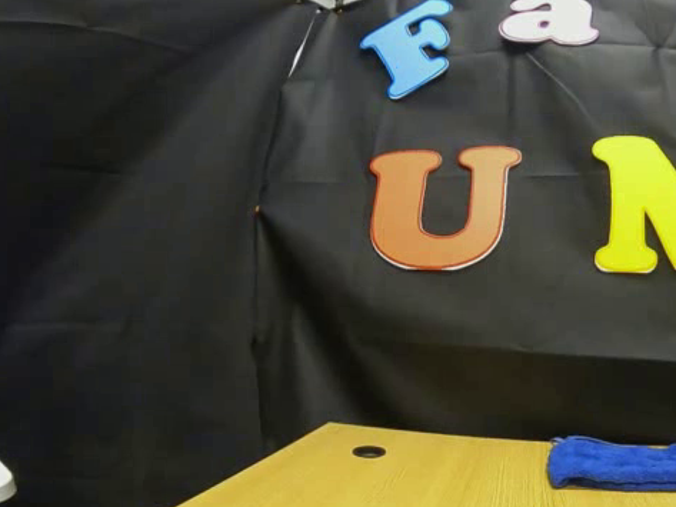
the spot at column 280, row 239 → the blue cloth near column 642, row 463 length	860 millimeters.
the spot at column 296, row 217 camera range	1016 millimeters.
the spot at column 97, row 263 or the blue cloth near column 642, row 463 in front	The blue cloth near column 642, row 463.
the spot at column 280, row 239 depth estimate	1023 millimeters.
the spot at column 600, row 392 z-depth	635 millimeters.
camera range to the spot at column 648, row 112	720 millimeters.
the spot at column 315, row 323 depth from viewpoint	968 millimeters.
